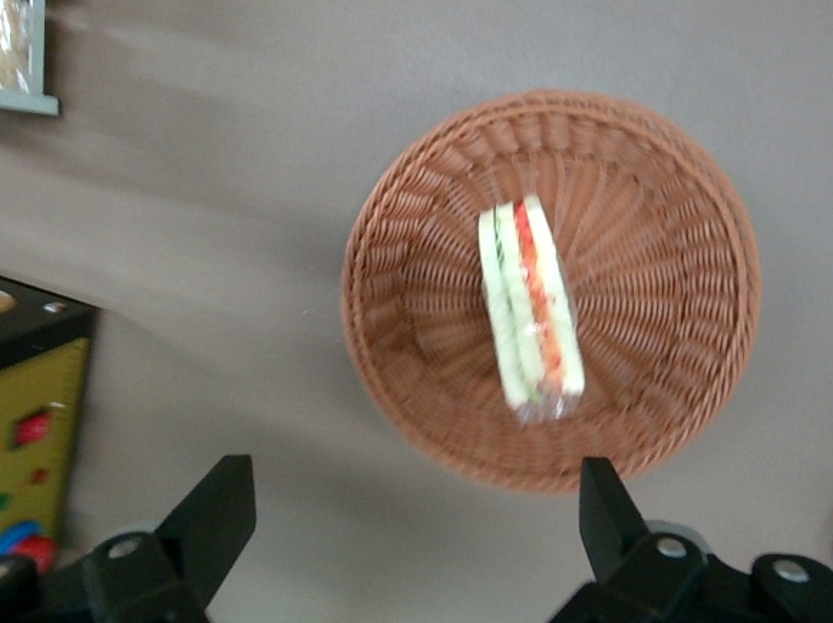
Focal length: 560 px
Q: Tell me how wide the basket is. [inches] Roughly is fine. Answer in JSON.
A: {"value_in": 11}
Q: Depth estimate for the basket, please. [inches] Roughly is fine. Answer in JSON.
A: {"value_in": 16}
